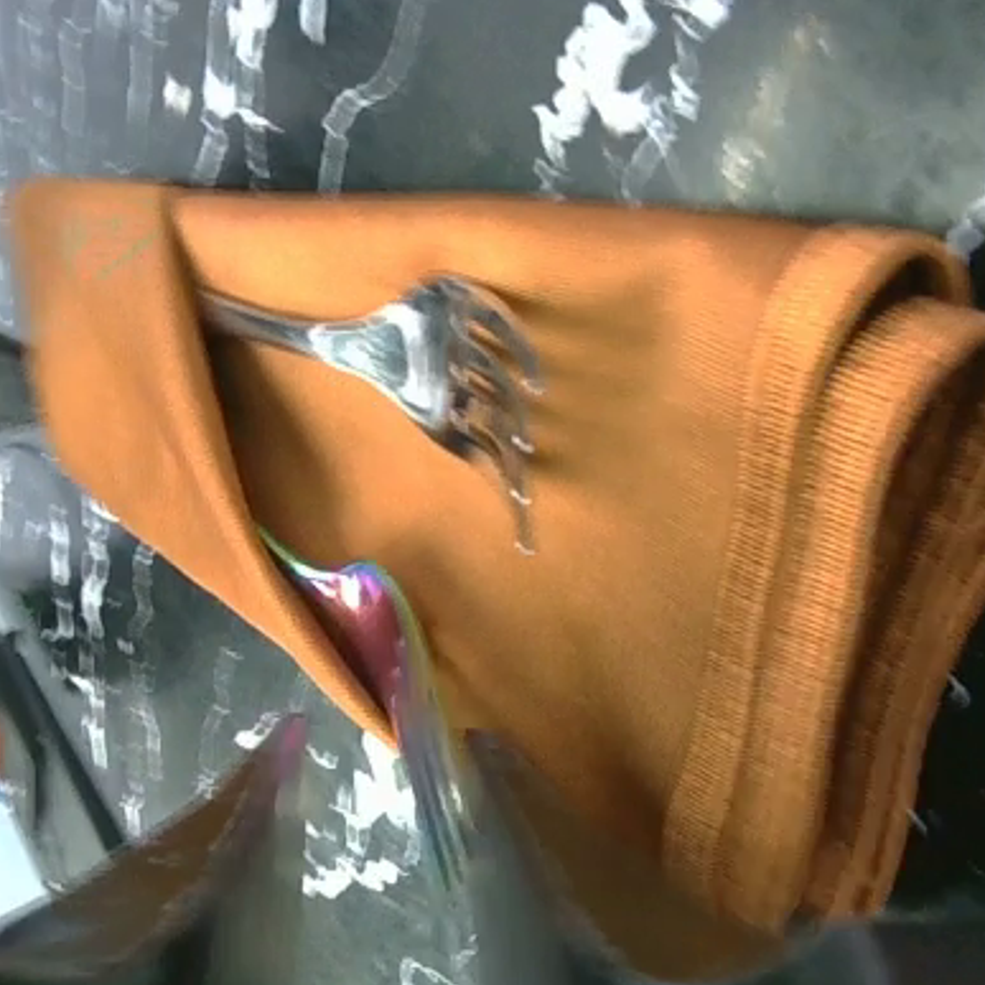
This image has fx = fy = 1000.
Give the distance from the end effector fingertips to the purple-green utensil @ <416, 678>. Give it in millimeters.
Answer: It's 22 millimeters.
